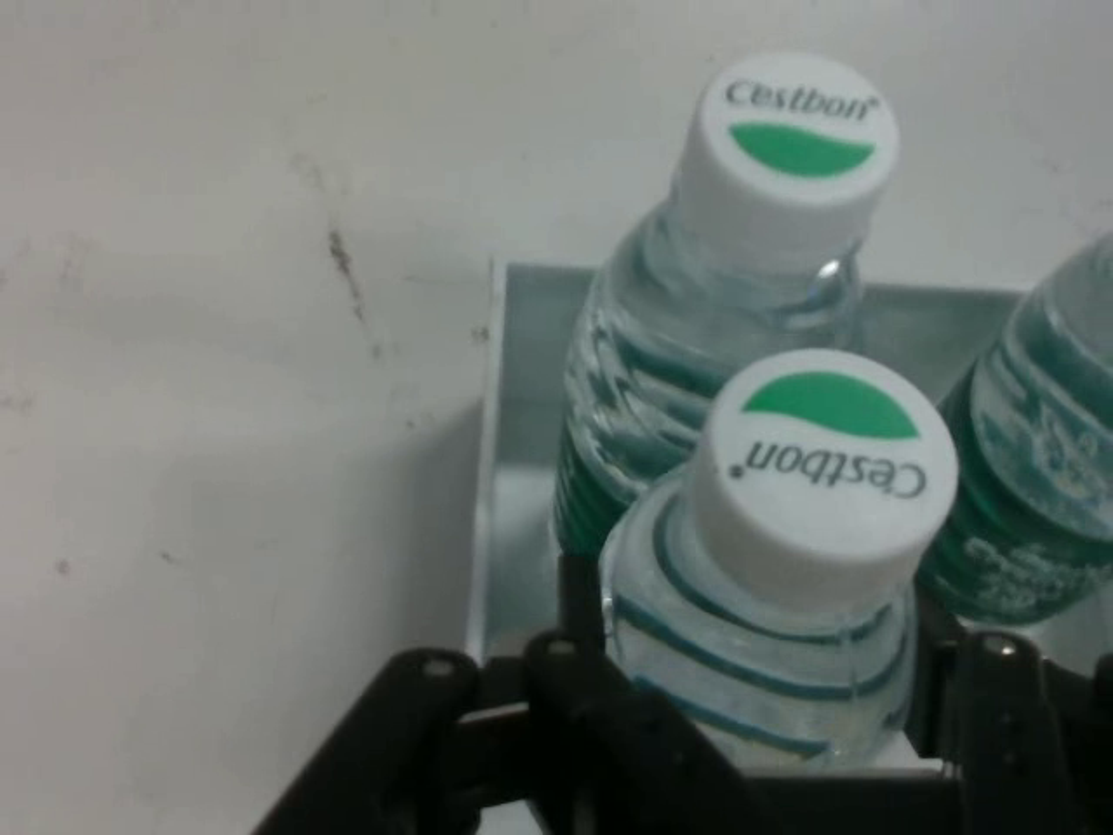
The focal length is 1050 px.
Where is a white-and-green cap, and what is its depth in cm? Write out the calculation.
Location: (790, 148)
Edge pixels: (744, 264), (826, 59)
Size in pixels = sqrt((826 - 744)**2 + (264 - 59)**2) = 221 px
Physical size ~ 3.5 cm
Distance from the camera = focal length * physical size / size in pixels = 1050 * 3.5 / 221 = 16.6 cm
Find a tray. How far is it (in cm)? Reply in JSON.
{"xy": [926, 331], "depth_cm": 31.7}
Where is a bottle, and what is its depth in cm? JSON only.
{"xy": [736, 273], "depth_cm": 17.7}
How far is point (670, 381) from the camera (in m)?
0.202
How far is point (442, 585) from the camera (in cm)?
33.5
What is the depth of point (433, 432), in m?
0.359
